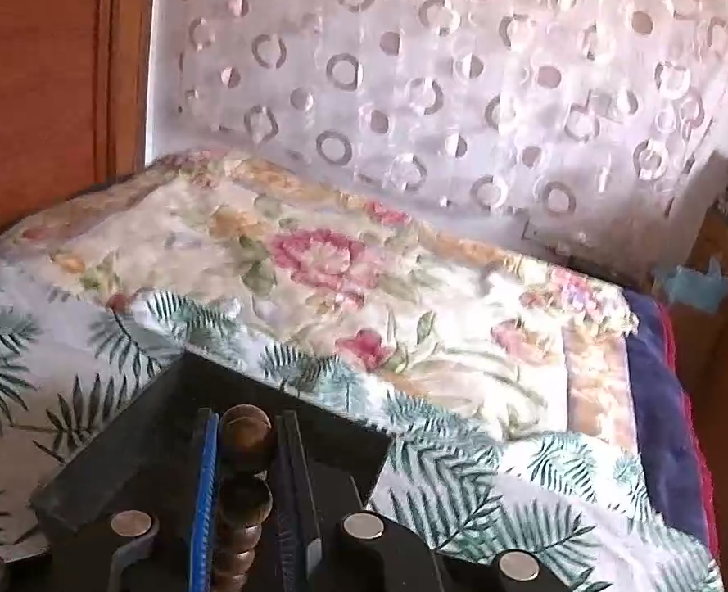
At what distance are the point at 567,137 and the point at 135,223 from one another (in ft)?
5.163

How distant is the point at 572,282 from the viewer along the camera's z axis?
4.154 feet

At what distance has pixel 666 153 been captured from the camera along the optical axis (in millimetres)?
1668

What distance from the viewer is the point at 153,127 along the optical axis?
211.9cm

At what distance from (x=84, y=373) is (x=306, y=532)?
28.8cm

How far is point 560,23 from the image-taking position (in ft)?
5.159

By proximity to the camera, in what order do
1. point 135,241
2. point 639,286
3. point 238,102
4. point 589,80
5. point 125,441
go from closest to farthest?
point 125,441 → point 135,241 → point 589,80 → point 639,286 → point 238,102

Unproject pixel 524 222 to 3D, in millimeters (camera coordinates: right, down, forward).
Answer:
(665, -294, 1978)

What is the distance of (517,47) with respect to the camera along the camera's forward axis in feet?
5.456

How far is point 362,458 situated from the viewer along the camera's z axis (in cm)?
24.4

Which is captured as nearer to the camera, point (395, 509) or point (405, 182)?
point (395, 509)

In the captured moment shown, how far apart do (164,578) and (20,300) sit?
0.376 m

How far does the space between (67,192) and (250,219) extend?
0.483 m

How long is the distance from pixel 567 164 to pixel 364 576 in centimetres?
200.1

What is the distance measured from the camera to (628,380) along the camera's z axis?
97.0 cm

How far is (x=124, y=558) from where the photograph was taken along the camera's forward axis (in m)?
0.064

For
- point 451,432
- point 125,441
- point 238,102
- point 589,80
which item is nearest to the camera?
point 125,441

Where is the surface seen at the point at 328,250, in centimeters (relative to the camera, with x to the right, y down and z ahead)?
(-7.8, -10.2, 112.5)

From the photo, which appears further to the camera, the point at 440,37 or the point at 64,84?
the point at 440,37

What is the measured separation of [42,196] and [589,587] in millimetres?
1247

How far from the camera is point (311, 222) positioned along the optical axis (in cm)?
122.2

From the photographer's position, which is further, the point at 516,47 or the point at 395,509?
the point at 516,47

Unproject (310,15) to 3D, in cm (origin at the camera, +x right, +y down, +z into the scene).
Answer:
(-15.7, -110.3, 176.4)
